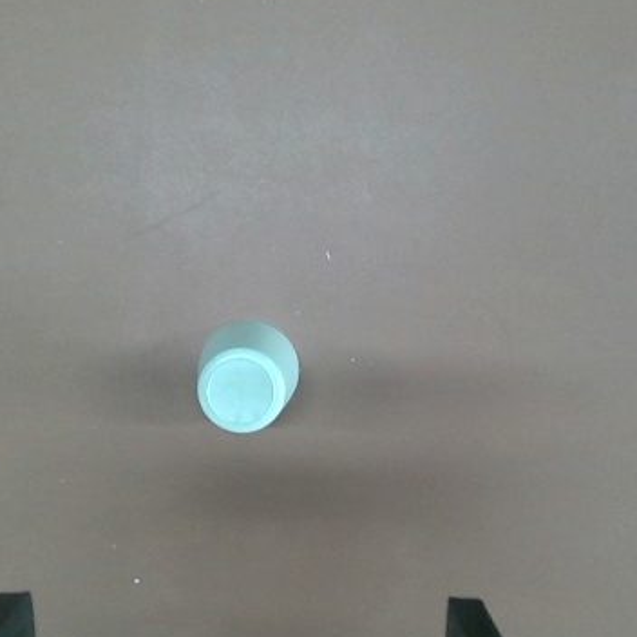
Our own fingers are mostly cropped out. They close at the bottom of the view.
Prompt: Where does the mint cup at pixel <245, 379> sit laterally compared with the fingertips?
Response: 1.8 cm to the left

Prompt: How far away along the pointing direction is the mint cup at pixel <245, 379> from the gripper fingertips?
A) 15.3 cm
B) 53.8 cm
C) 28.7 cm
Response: C) 28.7 cm

